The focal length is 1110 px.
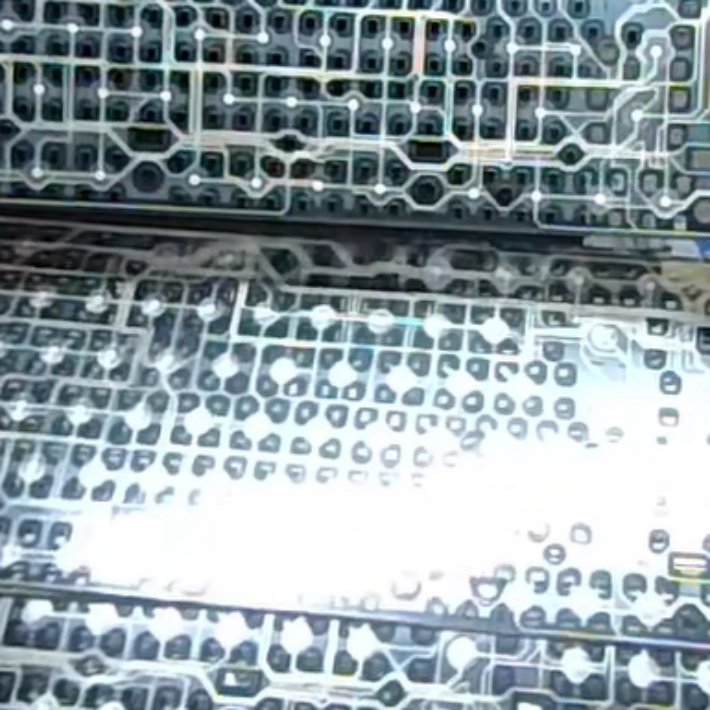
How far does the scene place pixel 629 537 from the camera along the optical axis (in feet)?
1.090

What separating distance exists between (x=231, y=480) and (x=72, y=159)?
109mm

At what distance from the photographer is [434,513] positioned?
0.344 meters

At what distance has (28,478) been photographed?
367 millimetres

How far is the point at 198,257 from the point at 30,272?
58 millimetres

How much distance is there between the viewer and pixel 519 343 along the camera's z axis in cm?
35.8

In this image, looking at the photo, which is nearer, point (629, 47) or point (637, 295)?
point (629, 47)

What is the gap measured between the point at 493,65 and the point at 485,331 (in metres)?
0.088

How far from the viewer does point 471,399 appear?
1.162 ft

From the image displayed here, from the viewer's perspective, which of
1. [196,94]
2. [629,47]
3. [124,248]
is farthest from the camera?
[124,248]

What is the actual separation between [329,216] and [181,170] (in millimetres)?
48

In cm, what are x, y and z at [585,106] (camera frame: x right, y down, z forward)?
(6.8, -7.3, 31.4)

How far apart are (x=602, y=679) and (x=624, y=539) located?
3.9 cm

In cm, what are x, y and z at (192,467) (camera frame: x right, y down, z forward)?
(-4.9, 3.3, 36.0)

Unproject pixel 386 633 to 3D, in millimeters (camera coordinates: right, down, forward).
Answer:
(10, 79, 334)

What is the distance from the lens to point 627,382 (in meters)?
0.348

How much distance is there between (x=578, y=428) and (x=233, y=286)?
12.5 centimetres

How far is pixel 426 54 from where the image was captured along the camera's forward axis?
324 mm

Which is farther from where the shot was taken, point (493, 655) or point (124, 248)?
point (124, 248)

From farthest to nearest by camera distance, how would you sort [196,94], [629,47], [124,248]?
[124,248]
[196,94]
[629,47]

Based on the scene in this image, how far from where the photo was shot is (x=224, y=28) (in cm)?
33.5

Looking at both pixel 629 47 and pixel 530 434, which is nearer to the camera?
pixel 629 47

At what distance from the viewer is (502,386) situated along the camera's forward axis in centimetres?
35.4
